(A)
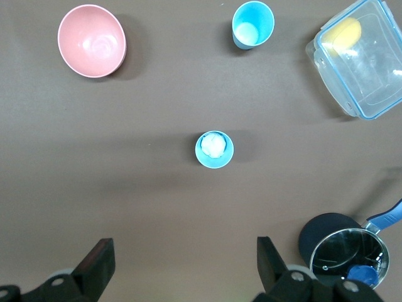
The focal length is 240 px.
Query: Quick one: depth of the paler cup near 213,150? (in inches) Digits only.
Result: 21.4
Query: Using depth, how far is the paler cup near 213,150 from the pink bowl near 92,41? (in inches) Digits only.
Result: 13.8
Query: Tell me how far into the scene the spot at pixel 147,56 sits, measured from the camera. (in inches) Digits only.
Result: 20.7
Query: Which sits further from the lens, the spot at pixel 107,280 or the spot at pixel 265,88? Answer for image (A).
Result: spot at pixel 265,88
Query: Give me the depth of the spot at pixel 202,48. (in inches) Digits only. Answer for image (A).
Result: 20.5
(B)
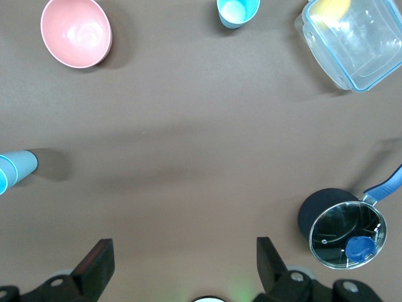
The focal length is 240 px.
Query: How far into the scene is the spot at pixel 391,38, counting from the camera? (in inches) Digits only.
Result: 18.5
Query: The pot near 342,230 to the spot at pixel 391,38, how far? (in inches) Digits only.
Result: 16.3
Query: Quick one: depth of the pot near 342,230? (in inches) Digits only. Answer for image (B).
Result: 21.9
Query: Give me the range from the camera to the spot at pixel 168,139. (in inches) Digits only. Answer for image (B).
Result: 22.4
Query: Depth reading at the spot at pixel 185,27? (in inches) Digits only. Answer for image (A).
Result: 20.2
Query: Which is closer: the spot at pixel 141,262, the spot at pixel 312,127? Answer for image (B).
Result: spot at pixel 312,127
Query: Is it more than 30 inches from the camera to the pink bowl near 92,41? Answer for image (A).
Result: No.
